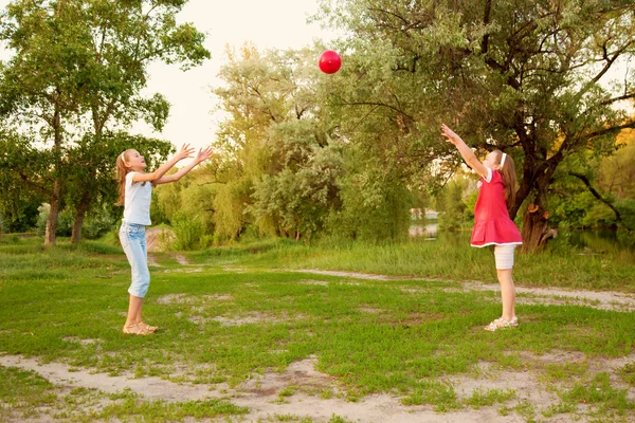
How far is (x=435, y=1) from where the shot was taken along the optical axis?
43.3 ft

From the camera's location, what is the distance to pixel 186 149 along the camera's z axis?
7090 mm

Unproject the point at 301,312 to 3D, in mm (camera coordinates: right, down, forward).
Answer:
(-267, 1645, 8867)

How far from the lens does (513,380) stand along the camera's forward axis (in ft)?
16.7

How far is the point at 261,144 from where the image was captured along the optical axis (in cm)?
2952

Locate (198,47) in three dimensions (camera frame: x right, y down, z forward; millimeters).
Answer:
(-5064, -7000, 23172)

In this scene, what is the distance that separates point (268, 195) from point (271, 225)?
105 inches

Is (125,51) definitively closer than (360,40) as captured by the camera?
No

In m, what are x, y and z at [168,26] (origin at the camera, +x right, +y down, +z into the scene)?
(-6.30, -7.83, 23.09)

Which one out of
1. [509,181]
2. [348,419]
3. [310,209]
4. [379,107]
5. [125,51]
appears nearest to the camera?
[348,419]

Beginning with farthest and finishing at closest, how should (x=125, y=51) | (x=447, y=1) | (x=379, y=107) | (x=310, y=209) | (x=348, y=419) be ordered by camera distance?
(x=310, y=209)
(x=125, y=51)
(x=379, y=107)
(x=447, y=1)
(x=348, y=419)

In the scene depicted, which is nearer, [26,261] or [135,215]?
[135,215]

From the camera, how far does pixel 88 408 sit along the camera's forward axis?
14.9 feet

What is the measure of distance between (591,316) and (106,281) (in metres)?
11.0

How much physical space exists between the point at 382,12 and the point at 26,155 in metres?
14.1

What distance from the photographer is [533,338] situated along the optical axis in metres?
6.46

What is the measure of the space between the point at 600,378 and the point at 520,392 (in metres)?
0.89

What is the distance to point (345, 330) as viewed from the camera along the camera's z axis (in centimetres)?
725

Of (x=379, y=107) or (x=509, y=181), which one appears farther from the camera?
(x=379, y=107)

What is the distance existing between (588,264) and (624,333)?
778 centimetres

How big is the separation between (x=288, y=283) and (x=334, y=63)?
506cm

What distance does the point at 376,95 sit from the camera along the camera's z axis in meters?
14.9

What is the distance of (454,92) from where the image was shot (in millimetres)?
13727
